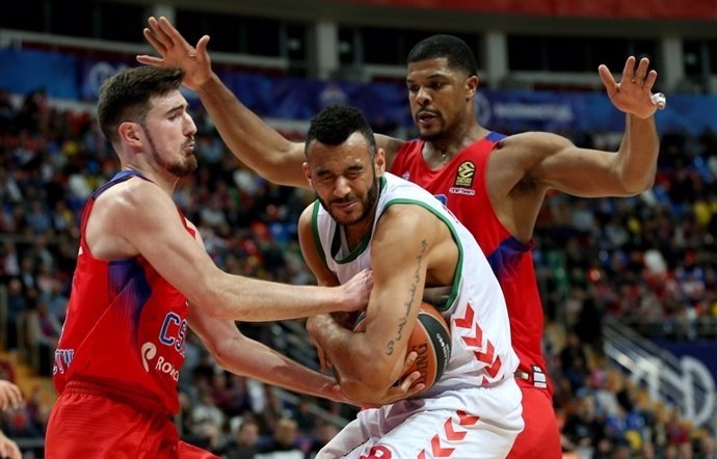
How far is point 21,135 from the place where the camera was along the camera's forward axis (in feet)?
56.0

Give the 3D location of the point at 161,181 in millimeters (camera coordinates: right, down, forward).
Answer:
(-825, -203, 4328)

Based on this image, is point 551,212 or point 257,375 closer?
point 257,375

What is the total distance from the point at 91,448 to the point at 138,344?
0.44 metres

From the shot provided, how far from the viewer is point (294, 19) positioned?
81.8 feet

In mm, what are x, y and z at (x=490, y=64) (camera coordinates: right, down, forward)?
(3386, -4209, 26391)

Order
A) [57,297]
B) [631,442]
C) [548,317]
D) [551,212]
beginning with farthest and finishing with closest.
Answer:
[551,212], [548,317], [631,442], [57,297]

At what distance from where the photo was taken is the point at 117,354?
4.09m

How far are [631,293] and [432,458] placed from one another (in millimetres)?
16099

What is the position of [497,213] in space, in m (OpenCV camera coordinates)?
(0.67, -0.08, 4.99)

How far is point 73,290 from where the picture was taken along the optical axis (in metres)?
4.28

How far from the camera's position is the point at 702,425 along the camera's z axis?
1733 cm

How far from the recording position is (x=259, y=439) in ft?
38.4

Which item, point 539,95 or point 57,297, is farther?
point 539,95

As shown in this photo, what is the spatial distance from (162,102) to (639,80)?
2.21 metres

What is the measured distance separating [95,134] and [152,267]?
14.8 m

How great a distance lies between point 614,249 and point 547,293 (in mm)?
3511

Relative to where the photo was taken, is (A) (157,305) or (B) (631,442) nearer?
(A) (157,305)

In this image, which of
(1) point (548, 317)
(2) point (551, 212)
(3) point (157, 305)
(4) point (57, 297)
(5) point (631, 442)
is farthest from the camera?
(2) point (551, 212)

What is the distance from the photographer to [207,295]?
404 cm

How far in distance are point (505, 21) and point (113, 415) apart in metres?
23.4

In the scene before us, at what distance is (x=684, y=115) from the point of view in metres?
25.3

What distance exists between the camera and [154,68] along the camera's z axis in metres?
4.43
